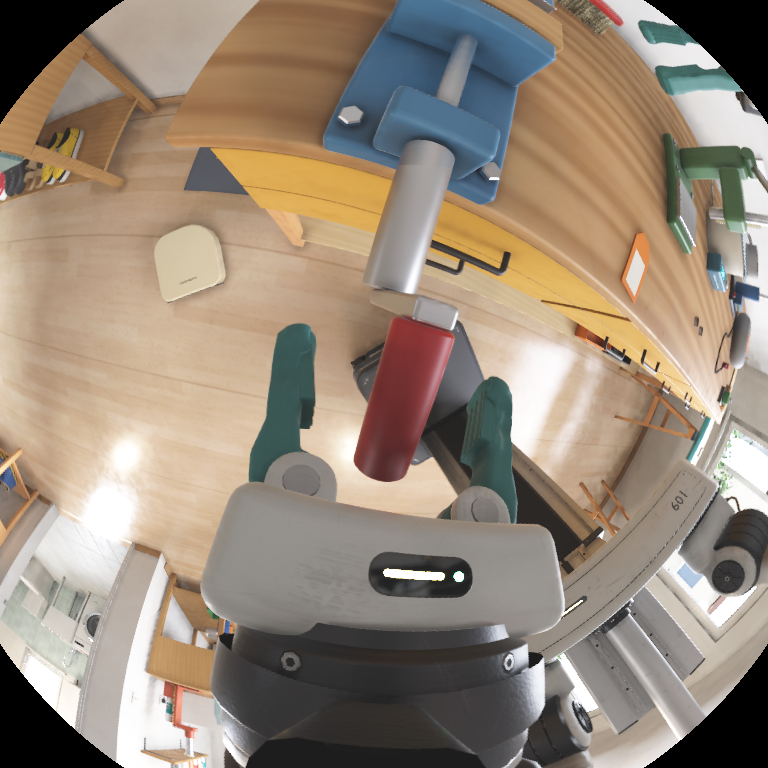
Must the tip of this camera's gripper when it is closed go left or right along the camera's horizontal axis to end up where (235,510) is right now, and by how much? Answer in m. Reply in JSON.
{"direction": "left", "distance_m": 0.032}

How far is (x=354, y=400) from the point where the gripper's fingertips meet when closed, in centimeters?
105.1

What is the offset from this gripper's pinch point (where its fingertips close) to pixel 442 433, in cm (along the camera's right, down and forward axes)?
(19.6, 17.8, 81.9)

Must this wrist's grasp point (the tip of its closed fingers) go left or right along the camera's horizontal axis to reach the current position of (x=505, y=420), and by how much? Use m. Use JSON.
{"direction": "right", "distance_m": 0.043}

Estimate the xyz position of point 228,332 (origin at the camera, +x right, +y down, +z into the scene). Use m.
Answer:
(-0.599, -0.198, 0.951)

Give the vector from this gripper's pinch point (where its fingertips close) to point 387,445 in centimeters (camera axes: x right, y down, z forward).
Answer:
(-0.5, 2.6, -3.9)

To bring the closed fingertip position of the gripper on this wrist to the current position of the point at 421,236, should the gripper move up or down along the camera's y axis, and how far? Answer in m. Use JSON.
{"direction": "up", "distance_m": 0.061}

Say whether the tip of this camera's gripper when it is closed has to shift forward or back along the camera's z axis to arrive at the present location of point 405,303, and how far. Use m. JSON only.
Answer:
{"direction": "back", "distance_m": 0.041}

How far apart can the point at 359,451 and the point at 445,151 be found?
0.142 m

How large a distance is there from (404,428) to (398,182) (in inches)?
4.44

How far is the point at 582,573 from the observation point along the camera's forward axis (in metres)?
0.207

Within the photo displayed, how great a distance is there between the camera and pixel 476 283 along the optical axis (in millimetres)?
939

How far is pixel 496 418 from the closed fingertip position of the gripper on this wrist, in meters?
0.047

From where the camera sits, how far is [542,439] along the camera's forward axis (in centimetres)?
152.4

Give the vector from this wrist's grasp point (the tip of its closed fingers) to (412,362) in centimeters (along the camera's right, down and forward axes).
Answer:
(0.2, 0.1, -4.6)

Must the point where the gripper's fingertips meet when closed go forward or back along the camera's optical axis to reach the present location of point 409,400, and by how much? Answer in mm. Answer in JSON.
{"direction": "back", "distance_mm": 43}

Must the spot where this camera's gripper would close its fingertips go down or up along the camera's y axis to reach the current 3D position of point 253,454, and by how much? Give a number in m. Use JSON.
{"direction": "down", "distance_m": 0.025}

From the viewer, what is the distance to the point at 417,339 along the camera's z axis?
0.244ft

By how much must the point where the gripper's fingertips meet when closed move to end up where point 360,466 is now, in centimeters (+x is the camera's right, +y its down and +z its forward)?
(-1.4, 3.4, -3.3)
